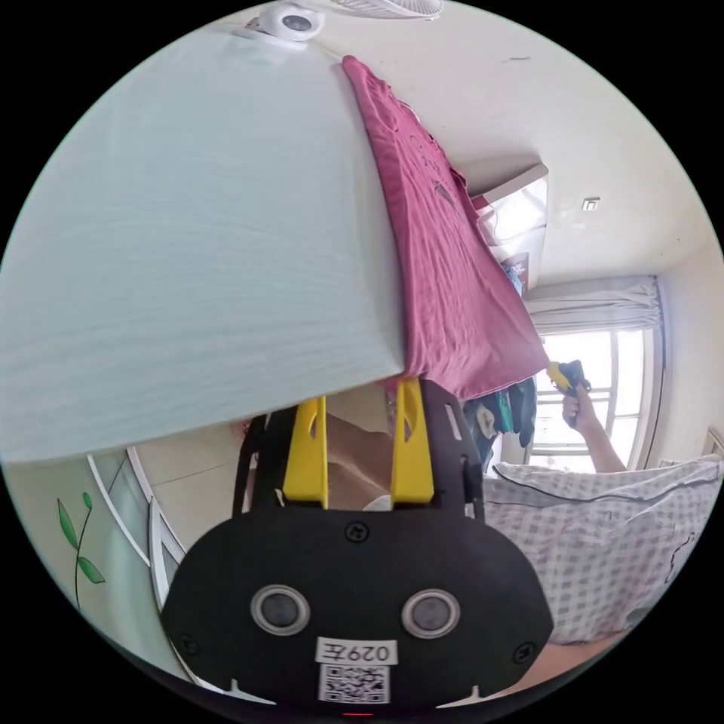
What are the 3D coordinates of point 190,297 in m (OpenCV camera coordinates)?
(-0.070, -0.028, 0.064)

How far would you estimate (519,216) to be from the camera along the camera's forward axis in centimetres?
67.8

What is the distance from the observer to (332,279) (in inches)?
4.70

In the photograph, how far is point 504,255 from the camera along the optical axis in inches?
38.50

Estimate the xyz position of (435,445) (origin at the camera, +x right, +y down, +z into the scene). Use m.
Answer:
(0.027, 0.030, 0.077)

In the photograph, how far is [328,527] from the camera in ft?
0.15

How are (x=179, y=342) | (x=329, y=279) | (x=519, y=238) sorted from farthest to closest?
(x=519, y=238) → (x=329, y=279) → (x=179, y=342)

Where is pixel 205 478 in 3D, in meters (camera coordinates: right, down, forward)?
(-0.650, 0.443, 0.635)

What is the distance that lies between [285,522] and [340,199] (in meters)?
0.18

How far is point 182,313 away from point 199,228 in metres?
0.04

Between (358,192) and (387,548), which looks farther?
(358,192)

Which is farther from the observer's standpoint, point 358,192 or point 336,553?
point 358,192

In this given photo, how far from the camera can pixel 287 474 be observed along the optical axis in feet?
0.21

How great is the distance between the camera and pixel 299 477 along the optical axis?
0.213 feet

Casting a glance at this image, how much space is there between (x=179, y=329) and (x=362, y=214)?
15.2cm

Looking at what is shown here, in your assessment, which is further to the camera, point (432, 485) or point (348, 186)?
point (348, 186)

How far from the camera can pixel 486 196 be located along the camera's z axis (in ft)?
1.89

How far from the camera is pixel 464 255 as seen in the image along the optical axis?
35.7cm

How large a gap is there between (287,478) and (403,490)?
0.129 ft

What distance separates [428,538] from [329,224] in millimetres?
164

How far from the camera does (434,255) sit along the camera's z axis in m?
0.23

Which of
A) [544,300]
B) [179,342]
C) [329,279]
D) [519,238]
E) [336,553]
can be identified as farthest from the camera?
[544,300]
